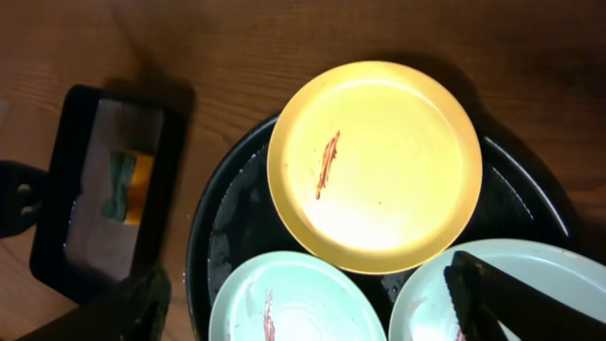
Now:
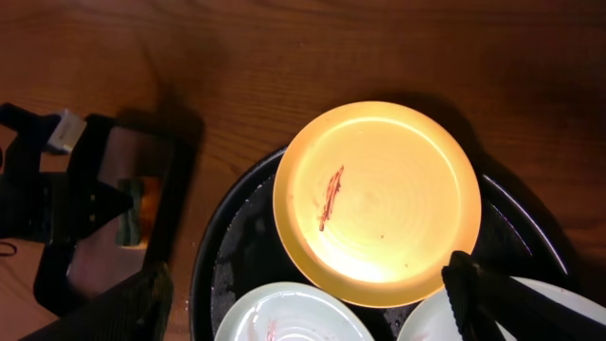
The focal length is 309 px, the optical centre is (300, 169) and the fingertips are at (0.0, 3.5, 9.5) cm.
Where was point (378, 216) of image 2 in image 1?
[376, 182]
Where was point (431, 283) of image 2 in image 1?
[429, 249]
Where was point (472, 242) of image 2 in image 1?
[471, 207]
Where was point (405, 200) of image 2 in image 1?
[404, 165]
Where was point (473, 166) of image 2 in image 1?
[475, 128]
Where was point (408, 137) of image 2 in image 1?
[407, 100]
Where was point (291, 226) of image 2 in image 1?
[286, 196]
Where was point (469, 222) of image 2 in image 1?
[470, 186]
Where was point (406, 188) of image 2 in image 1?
[405, 152]
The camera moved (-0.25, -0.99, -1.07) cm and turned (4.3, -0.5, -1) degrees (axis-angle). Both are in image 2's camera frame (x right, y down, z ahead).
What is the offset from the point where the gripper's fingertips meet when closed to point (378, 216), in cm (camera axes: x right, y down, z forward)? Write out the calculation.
Match in image 1: (376, 182)
Lens distortion: small
Corrected for the turn = (376, 182) rotated by (-4.3, 0.5, 1) degrees = (379, 207)
Shift in y = 207 − 216 = -9 px, too small to triangulate
Depth ≈ 29.4 cm
Right of the camera = (x − centre x) × depth ÷ focal length = (378 − 300) × 29.4 ÷ 309 = 7.4 cm
Down from the camera = (y − centre y) × depth ÷ focal length = (216 − 169) × 29.4 ÷ 309 = 4.5 cm
Offset = (right, down, depth) − fingertips = (7.4, 4.5, 29.4) − (0.0, 3.5, 9.5) = (7.4, 1.0, 19.9) cm
If I closed now, would that point be between the fingertips? no
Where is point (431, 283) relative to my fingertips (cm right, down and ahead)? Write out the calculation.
Match in image 1: (429, 249)
Lens distortion: small
Corrected for the turn = (429, 249) rotated by (-4.3, 0.5, 1) degrees = (434, 277)
Shift in y = 277 − 283 = -6 px, too small to triangulate
Depth ≈ 26.4 cm
Right of the camera ≈ 11.3 cm
Down from the camera ≈ 9.9 cm
Offset = (right, down, depth) − fingertips = (11.3, 9.9, 26.4) − (0.0, 3.5, 9.5) = (11.3, 6.4, 16.9) cm
If I closed now, would that point be between the fingertips? no
